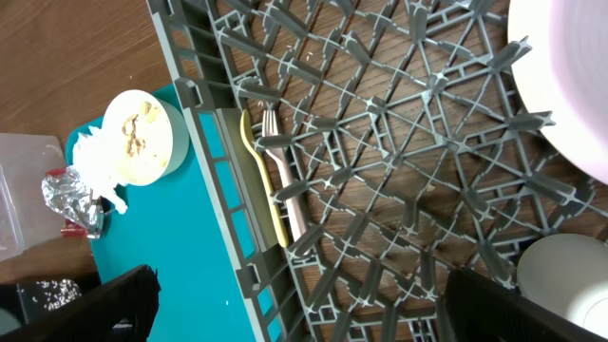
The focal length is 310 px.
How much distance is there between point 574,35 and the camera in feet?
0.769

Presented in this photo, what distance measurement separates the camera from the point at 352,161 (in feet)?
1.077

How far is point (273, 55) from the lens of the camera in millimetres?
357

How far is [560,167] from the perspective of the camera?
265mm

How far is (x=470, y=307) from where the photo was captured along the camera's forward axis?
0.270 feet

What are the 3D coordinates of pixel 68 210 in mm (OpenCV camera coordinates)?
(-346, 61, 454)

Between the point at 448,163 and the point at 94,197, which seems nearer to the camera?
the point at 448,163

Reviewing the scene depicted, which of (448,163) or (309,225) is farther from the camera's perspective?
(309,225)

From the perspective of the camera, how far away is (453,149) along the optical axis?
0.292 meters

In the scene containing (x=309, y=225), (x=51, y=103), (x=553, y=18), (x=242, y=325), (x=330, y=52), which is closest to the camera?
(x=553, y=18)

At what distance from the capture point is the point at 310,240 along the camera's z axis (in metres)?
0.306

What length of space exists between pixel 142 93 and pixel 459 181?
376 mm

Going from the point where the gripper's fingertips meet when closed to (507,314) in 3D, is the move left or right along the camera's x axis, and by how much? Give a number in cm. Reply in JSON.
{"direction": "right", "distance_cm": 4.6}

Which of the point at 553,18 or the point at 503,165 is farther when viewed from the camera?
the point at 503,165

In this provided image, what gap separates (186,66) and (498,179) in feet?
1.128

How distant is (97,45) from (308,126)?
0.386 metres

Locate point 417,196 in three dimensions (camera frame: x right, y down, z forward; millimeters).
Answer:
(117, 27, 310)

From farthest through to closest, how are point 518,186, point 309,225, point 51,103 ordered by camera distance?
point 51,103
point 309,225
point 518,186

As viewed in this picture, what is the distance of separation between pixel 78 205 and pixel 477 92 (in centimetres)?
54.3

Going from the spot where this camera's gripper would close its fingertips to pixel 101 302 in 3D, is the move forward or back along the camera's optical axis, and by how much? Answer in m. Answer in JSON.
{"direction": "back", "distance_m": 0.025}

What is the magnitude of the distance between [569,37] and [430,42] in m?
0.102

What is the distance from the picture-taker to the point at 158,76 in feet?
1.393

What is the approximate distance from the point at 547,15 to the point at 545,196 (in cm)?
14.6

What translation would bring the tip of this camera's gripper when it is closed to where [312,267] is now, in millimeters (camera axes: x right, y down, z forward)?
(13, 80, 268)

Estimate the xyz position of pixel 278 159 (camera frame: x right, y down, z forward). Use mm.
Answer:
(-24, -11, 333)

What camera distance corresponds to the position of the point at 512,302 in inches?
2.70

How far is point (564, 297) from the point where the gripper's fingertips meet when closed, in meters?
0.200
